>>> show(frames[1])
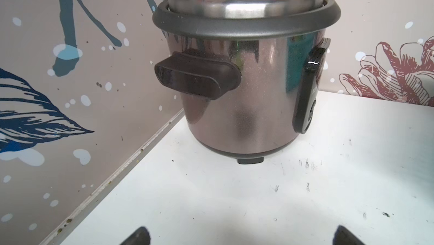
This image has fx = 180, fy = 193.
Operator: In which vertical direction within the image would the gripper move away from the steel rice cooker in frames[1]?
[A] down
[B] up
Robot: A
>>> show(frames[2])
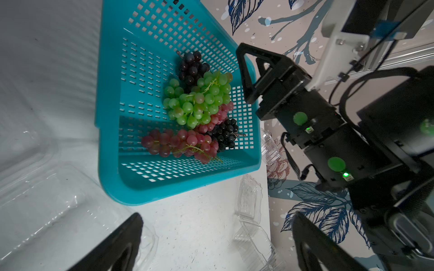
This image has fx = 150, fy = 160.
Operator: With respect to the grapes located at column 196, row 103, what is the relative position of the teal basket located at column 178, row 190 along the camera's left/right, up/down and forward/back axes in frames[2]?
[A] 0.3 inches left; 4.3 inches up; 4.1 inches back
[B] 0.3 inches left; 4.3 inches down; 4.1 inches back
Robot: B
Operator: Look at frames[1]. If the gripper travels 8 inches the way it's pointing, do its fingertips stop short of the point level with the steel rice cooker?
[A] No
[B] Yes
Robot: A
